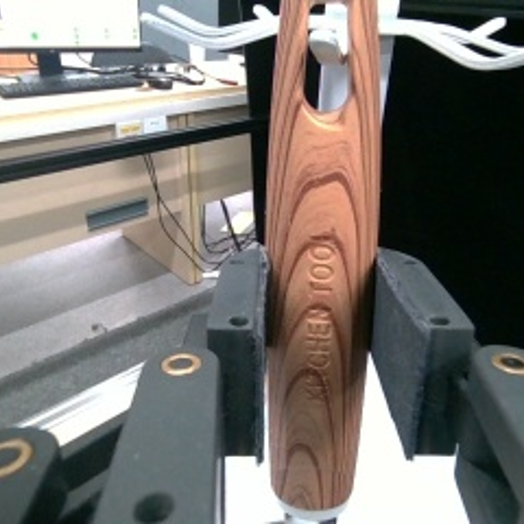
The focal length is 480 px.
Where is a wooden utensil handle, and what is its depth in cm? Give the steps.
Position in the image: (324, 149)
Edges: (271, 258), (372, 258)
Size in pixels = 372 - 271 = 101 px
Real size: about 2.1 cm
Distance from the camera = focal length * real size / size in pixels = 480 * 2.1 / 101 = 10.0 cm
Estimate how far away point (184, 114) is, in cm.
143.6
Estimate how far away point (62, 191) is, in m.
1.351
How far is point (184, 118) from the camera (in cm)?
144.7
